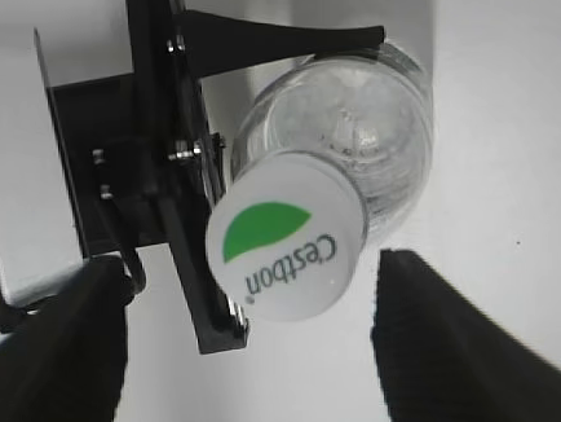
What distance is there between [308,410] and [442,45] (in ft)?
0.678

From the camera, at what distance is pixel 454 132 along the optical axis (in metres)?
0.281

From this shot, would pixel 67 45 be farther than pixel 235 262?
Yes

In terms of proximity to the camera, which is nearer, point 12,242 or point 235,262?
point 235,262

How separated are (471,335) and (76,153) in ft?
0.462

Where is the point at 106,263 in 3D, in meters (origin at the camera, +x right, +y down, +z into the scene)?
(-0.030, 0.009, 0.111)

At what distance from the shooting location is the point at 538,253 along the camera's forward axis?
295 millimetres

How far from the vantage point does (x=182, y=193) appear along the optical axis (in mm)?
210

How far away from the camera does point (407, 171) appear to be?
19.6 cm

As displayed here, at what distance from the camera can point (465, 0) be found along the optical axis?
259 mm

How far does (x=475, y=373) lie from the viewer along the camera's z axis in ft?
0.264

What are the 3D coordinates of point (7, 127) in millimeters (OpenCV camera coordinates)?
(-64, -19, 145)

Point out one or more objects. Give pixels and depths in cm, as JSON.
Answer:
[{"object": "cap", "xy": [286, 240], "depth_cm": 11.7}]

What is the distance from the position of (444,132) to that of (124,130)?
14.9cm

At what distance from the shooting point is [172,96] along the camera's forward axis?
20.8 cm

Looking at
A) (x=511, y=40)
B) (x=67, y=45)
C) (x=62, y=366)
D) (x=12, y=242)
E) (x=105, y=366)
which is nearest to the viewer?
(x=62, y=366)

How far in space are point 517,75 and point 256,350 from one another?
0.626 ft

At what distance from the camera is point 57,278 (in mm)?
155
